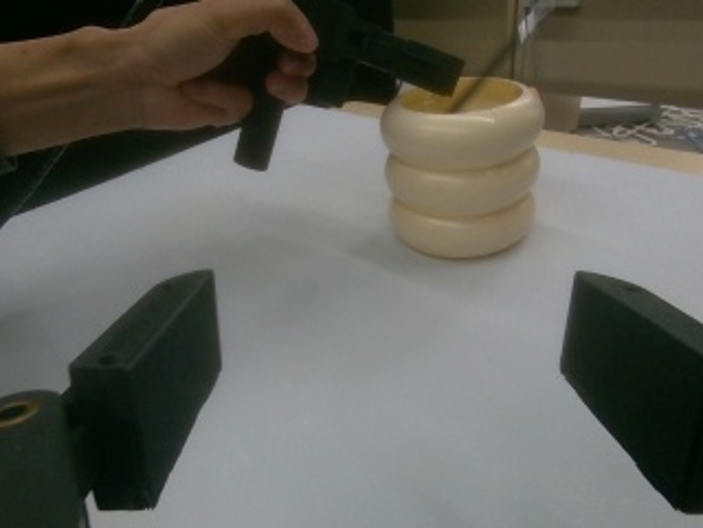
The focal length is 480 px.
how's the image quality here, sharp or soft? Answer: It's a bit soft and grainy, with fairly dim lighting.
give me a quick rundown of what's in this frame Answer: A hand on the left is holding a black device near a cream-coloured, ringed container on a white surface. Two dark gripper fingers stick in from the lower left and right. The background has a beige panel and some pale tangled material on the right.
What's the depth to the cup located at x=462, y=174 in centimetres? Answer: 29.0 cm
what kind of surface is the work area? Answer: It's a flat, plain white surface, with a tan edge visible at the back.
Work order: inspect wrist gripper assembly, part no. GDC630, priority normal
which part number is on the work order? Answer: The part number is GDC630.
